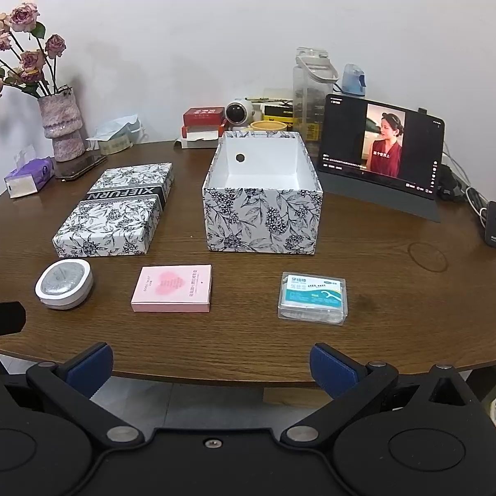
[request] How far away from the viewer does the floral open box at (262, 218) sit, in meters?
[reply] 0.391 meters
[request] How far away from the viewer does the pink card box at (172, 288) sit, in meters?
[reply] 0.366 meters
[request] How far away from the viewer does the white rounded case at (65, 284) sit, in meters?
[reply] 0.366 meters
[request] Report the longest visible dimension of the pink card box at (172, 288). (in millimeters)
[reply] 94 millimeters
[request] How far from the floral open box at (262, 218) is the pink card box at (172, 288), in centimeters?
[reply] 14.6 centimeters
